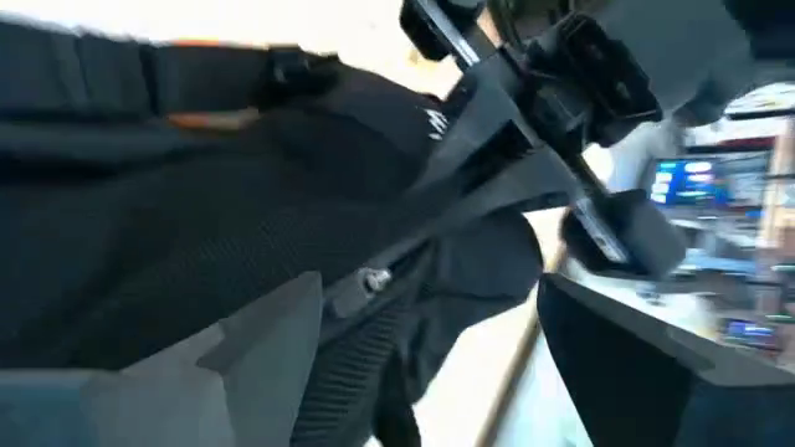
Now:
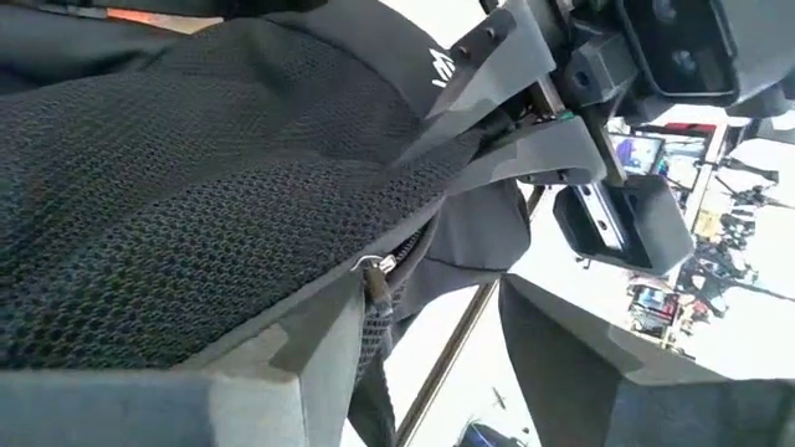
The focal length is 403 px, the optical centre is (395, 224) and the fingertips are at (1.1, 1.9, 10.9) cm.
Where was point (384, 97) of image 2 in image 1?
[388, 153]
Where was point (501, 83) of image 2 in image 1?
[479, 130]
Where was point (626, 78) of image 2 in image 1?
[583, 110]
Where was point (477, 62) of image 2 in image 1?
[457, 116]
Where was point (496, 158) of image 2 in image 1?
[487, 191]
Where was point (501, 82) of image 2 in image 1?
[479, 129]
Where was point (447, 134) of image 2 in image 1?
[440, 176]
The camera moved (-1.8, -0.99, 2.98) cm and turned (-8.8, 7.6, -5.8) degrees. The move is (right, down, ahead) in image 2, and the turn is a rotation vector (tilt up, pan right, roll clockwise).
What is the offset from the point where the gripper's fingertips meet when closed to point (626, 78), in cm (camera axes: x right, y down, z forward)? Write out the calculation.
In image 1: (583, 110)
Lens distortion: small
Without the rotation = (583, 110) rotated by (8.8, -7.6, 5.8) degrees = (543, 65)
Shift in x = 543 - 626 = -83 px
Pixels from centre = 543 - 395 = 148 px
Depth = (focal length * move right - pixels from centre * move ahead) / shift = (403 * (-1.8) - 148 * 2.98) / (-83) = (-725.4 - 441.04) / (-83) = -1166.44 / (-83) = 14.1 cm
Right of the camera = (x - centre x) * depth / focal length = (626 - 395) * 14.1 / 403 = 8.1 cm
Down from the camera = (y - centre y) * depth / focal length = (78 - 224) * 14.1 / 403 = -5.1 cm
Offset = (right, down, depth) - fingertips = (8.1, -5.1, 14.1) - (1.1, 1.9, 10.9) = (7.0, -7.0, 3.2) cm
Between the fingers? no
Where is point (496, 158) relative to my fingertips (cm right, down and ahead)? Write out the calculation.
In image 1: (487, 191)
Lens distortion: small
Without the rotation = (487, 191) rotated by (8.8, -7.6, 5.8) degrees = (440, 136)
Shift in x = 440 - 496 = -56 px
Pixels from centre = 440 - 395 = 45 px
Depth = (focal length * move right - pixels from centre * move ahead) / shift = (403 * (-1.8) - 45 * 2.98) / (-56) = (-725.4 - 134.1) / (-56) = -859.5 / (-56) = 15.3 cm
Right of the camera = (x - centre x) * depth / focal length = (496 - 395) * 15.3 / 403 = 3.8 cm
Down from the camera = (y - centre y) * depth / focal length = (158 - 224) * 15.3 / 403 = -2.5 cm
Offset = (right, down, depth) - fingertips = (3.8, -2.5, 15.3) - (1.1, 1.9, 10.9) = (2.7, -4.4, 4.4) cm
Between the fingers? no
